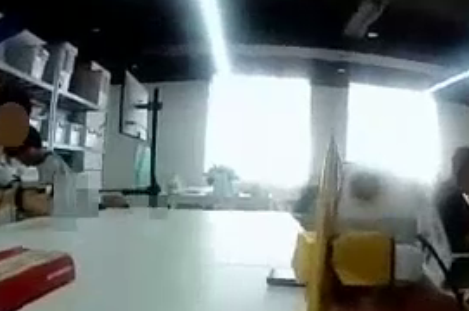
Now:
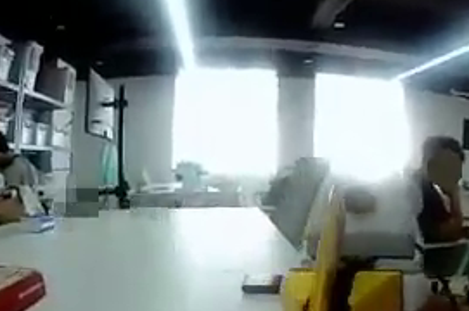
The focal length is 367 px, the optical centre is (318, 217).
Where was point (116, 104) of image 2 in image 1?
[150, 106]
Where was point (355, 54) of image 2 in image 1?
[388, 64]
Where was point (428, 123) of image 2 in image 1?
[459, 136]
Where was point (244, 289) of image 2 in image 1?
[269, 282]
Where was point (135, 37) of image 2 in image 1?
[170, 42]
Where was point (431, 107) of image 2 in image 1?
[463, 120]
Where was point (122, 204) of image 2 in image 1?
[153, 204]
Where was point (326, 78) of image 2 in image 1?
[359, 88]
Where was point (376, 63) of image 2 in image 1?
[408, 73]
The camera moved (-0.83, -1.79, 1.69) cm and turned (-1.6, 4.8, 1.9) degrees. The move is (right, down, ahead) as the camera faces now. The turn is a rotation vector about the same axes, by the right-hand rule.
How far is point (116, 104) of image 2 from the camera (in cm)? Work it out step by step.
Match in image 1: (150, 106)
Lens distortion: too large to triangulate
Depth ≈ 183.8 cm
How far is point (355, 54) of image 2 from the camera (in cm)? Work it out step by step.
Match in image 1: (388, 64)
Lens distortion: too large to triangulate
Depth ≈ 451.2 cm
